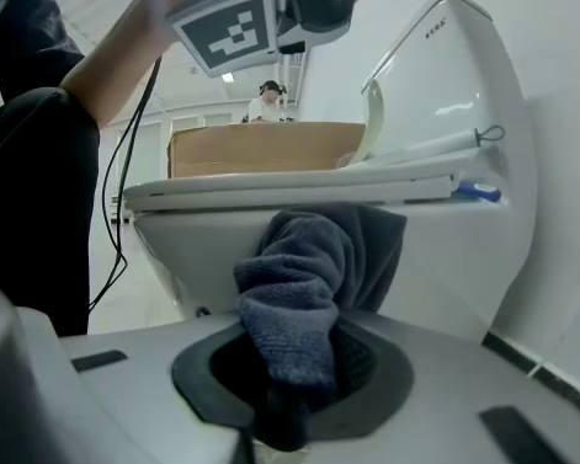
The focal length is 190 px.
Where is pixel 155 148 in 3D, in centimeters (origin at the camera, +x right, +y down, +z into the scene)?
(-258.4, -153.9, 292.9)

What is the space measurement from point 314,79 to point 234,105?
1.809 metres

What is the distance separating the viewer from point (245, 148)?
0.516 metres

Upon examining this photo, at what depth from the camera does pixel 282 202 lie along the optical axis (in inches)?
4.81

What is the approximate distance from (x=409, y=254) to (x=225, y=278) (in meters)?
0.145

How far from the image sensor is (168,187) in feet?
0.389

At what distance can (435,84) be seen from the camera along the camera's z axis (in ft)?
0.577

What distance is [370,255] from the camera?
113 millimetres

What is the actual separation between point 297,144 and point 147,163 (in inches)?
151.27

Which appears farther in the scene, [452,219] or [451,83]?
[451,83]

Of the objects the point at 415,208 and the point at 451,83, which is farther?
the point at 451,83

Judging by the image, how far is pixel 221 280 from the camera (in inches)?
5.67

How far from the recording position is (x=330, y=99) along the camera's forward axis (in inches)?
53.37

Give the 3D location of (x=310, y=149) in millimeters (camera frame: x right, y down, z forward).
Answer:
(63, -250, 529)

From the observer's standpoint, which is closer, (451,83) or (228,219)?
(228,219)

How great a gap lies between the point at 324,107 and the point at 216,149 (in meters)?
1.582

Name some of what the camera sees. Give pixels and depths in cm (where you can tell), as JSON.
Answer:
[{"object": "cloth", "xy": [310, 283]}, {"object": "bowl", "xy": [206, 251], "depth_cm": 12.7}]

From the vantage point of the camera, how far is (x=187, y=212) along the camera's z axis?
4.88 inches
